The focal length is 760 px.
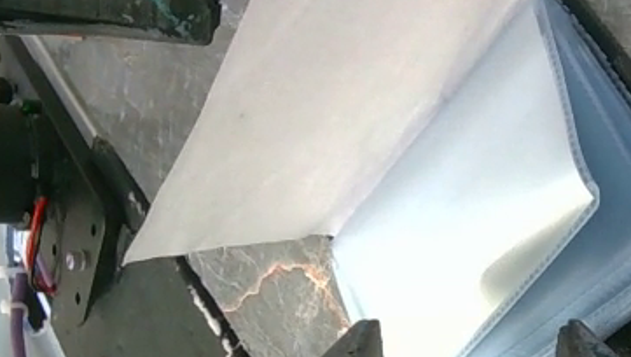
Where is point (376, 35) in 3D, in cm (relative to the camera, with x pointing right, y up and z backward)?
(1.4, 3.1, -17.0)

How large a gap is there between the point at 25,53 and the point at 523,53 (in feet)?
1.263

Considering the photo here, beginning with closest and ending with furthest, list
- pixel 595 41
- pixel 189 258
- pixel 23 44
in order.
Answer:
pixel 595 41 → pixel 189 258 → pixel 23 44

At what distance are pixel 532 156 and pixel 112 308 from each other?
0.883 feet

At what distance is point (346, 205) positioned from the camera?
0.209 meters

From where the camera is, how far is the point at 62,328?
1.388ft

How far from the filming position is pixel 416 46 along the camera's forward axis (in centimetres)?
17.4

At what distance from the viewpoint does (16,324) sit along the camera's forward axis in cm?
47.7

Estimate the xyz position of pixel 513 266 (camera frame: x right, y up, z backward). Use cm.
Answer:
(4.1, -1.8, -15.1)

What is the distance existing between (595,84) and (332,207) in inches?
3.28

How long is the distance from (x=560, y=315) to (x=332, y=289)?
9.5 cm

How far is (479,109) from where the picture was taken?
6.58 inches

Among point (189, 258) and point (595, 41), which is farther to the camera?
point (189, 258)

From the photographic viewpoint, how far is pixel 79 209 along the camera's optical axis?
393mm

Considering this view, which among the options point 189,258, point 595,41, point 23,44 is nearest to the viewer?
point 595,41

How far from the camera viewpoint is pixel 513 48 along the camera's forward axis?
0.162m

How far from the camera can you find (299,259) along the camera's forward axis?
0.821 ft

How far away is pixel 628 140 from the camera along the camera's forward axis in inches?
5.57

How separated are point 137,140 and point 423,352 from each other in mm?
219

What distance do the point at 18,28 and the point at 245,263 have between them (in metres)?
0.104

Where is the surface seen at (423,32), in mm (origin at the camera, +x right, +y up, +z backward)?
(25, 33, -172)

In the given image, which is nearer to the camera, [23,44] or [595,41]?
[595,41]
